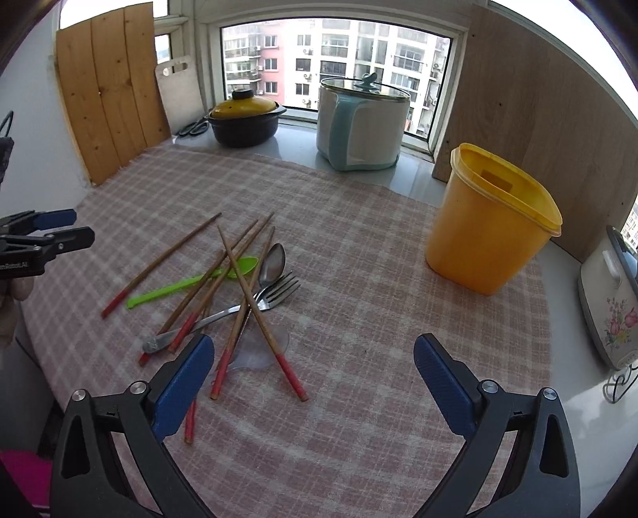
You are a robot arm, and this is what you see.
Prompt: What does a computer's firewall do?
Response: Filters network traffic

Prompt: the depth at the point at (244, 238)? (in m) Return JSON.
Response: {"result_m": 0.31}

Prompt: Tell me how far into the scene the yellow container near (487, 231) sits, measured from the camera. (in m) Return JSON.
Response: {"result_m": 0.20}

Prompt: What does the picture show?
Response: A robot's grippers are near a cloth-covered surface by a window, with a pile of chopsticks and cutlery, a yellow container and some cookware.

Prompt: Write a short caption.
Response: Utensils piled on a checked cloth beside a kitchen window.

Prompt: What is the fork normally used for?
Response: Eating food

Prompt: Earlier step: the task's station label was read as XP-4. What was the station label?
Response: XP-4

